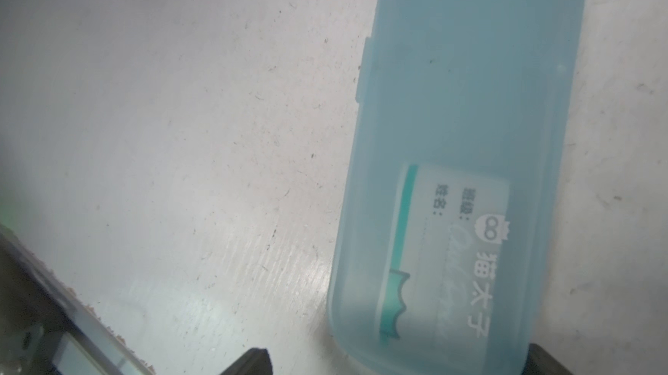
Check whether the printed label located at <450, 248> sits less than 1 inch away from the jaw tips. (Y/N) N
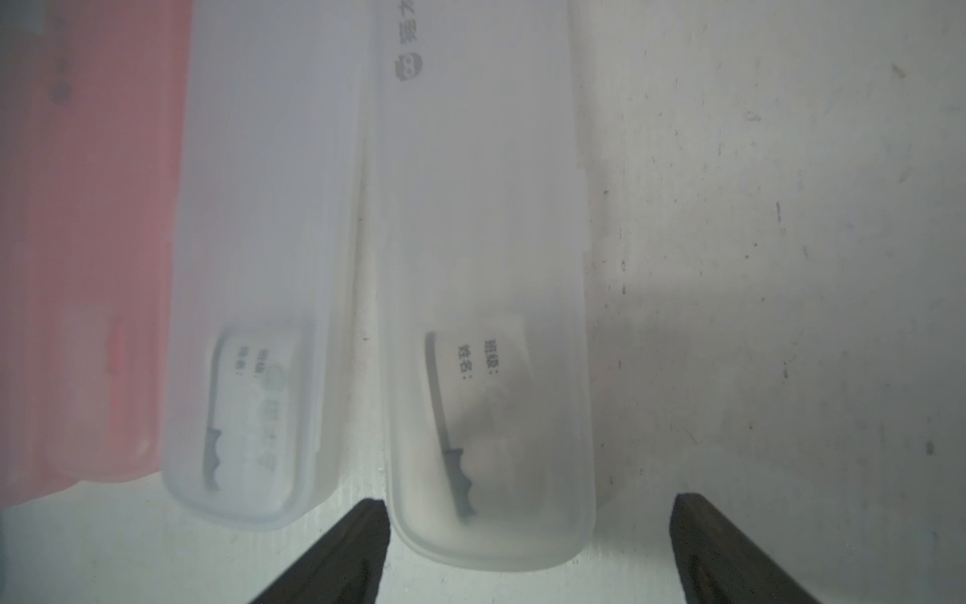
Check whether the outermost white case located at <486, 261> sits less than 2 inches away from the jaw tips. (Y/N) N
